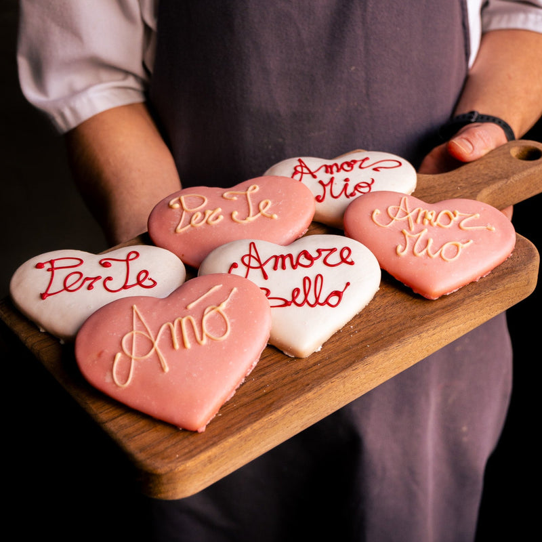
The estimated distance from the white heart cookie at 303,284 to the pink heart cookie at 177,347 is 0.091 m.
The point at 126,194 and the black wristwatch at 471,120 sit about 0.278 m from each other.
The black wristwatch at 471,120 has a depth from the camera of 0.679 m.
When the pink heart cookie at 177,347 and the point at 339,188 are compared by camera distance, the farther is the point at 339,188.
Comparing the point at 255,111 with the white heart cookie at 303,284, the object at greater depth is the point at 255,111.
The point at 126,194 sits 0.686 m from the camera.
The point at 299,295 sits 0.518 m from the camera.
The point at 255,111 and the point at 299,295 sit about 0.208 m from each other.
